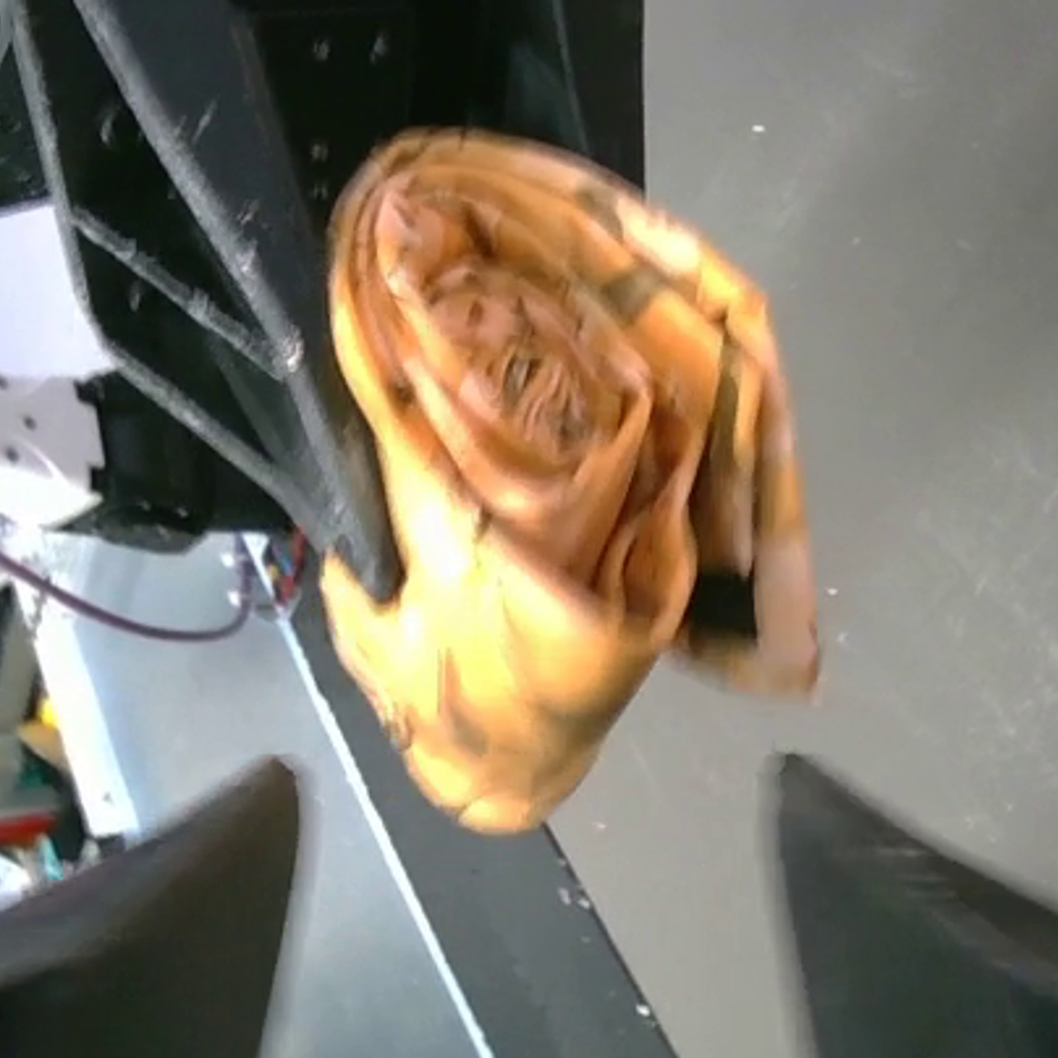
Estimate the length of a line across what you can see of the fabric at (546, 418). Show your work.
Actual size: about 9.2 cm
Endpoints: (510, 140), (591, 763)
Size in the image = sqrt((591 - 510)^2 + (763 - 140)^2) = 628 px
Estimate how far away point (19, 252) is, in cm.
77.3
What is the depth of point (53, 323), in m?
0.830
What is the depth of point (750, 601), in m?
0.134
